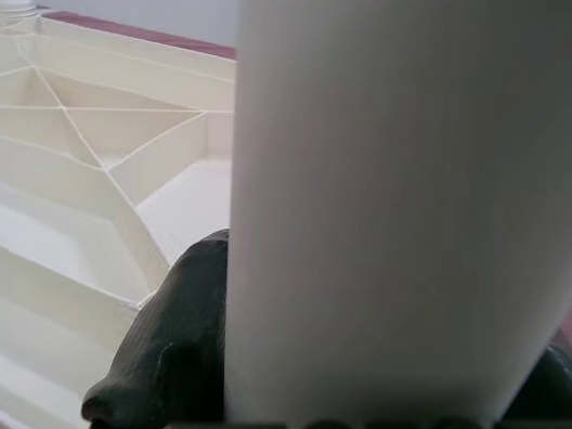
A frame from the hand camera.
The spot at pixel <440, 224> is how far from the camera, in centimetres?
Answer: around 5.7 centimetres
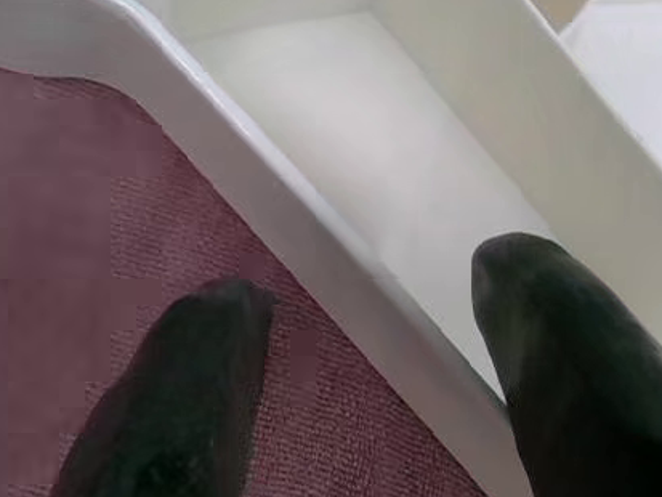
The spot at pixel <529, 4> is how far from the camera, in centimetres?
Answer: around 14.4 centimetres
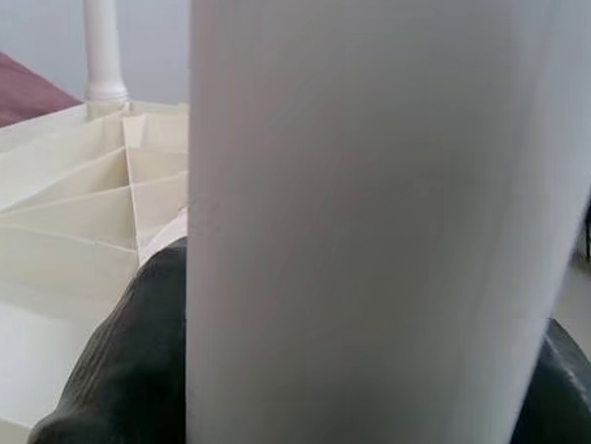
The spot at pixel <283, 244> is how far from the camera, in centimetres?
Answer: around 6.6 centimetres
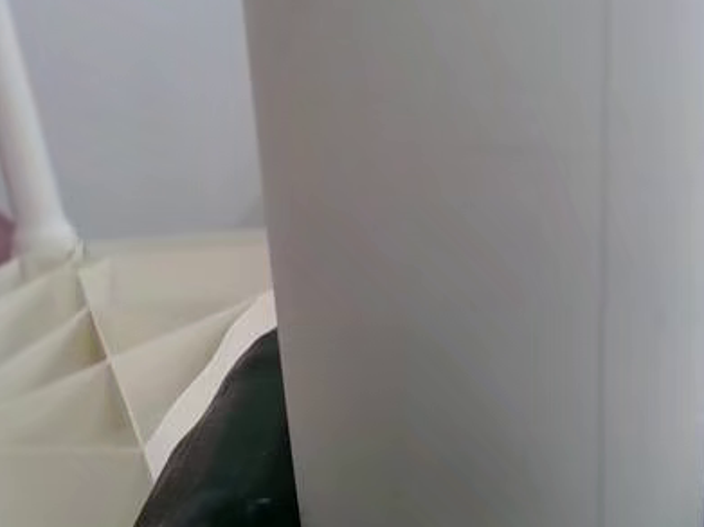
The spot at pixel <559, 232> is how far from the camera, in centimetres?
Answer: around 6.0 centimetres
